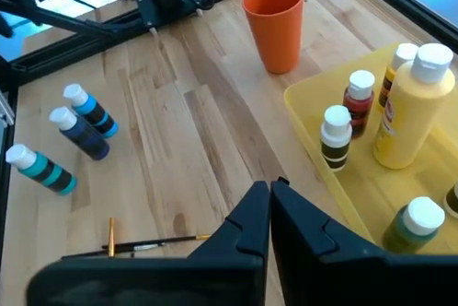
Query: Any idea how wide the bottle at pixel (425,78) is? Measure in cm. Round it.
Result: 5 cm.
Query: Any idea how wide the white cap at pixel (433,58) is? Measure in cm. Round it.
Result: 3 cm.
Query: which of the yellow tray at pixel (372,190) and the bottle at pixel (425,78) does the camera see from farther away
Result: The yellow tray.
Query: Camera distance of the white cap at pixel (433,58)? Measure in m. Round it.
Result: 0.25 m.
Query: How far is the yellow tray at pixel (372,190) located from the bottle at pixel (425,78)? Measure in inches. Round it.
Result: 6 in.
